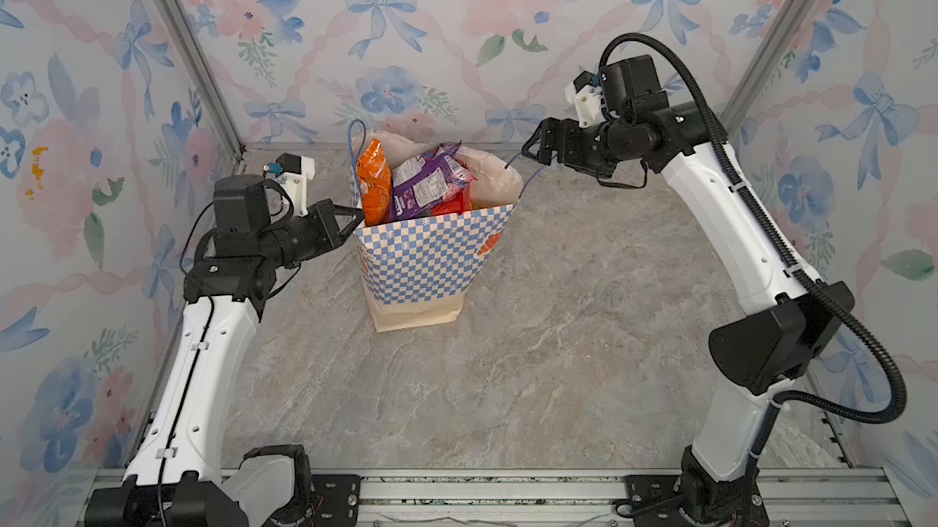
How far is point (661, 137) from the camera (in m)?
0.56
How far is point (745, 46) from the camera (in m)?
1.05
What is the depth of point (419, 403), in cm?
84.9
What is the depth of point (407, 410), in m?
0.84
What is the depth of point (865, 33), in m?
0.83
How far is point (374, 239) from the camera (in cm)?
75.0
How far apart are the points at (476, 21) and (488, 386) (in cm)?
70.3
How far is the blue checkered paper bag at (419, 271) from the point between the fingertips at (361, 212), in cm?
13.8
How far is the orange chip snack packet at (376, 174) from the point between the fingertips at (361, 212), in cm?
10.0
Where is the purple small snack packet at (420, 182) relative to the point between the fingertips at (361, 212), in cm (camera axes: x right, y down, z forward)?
8.6, -4.8, 8.0
